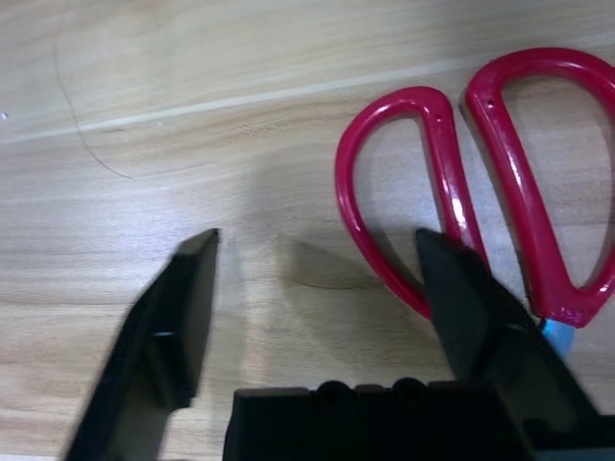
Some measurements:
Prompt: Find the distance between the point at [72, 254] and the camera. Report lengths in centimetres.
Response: 17.8

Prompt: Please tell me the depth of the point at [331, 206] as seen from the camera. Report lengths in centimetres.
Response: 14.2

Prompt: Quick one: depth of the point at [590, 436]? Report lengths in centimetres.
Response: 5.7

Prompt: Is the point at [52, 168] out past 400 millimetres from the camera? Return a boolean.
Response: False

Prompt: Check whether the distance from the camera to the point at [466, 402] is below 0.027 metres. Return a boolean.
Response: False

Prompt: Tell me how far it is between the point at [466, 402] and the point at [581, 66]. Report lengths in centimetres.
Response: 11.0

